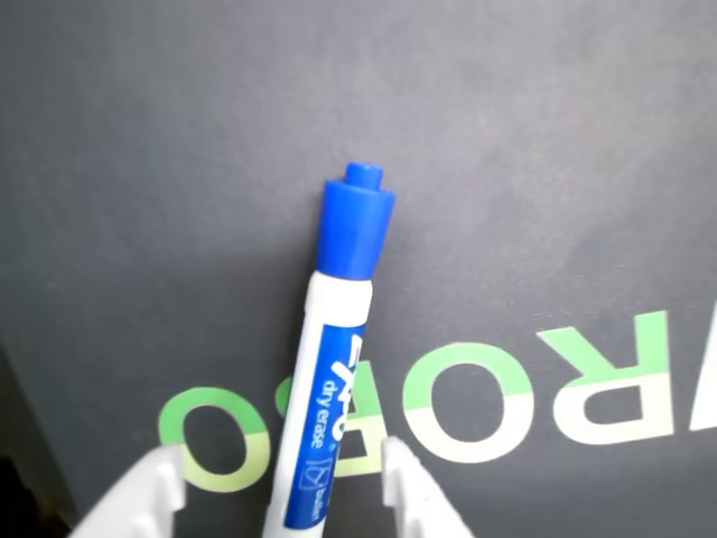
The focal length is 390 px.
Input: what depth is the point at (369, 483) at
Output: About 12.9 cm from the camera.
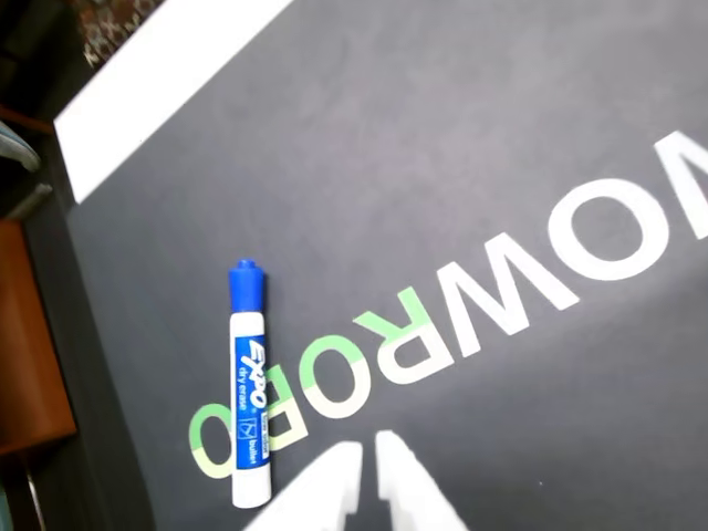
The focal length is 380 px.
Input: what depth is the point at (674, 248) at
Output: About 14.1 cm from the camera.
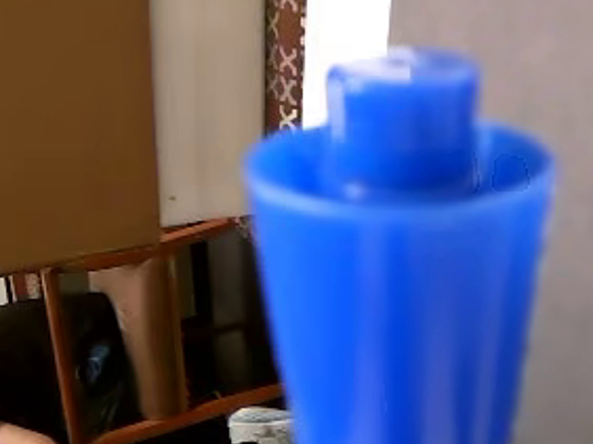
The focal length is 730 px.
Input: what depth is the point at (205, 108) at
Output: About 75.7 cm from the camera.
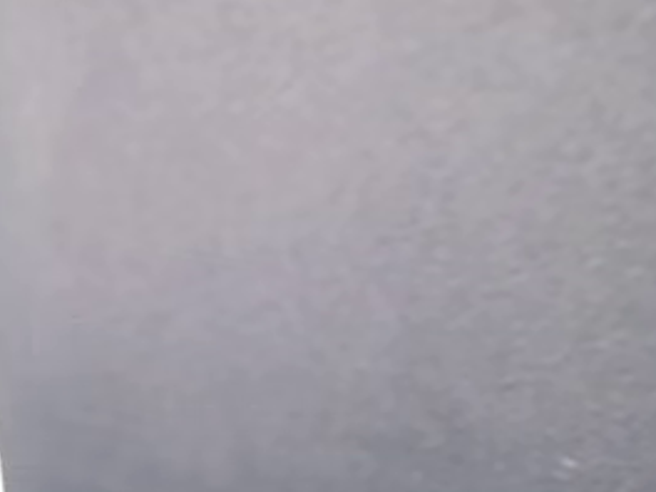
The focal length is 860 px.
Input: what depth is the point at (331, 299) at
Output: About 9.3 cm from the camera.
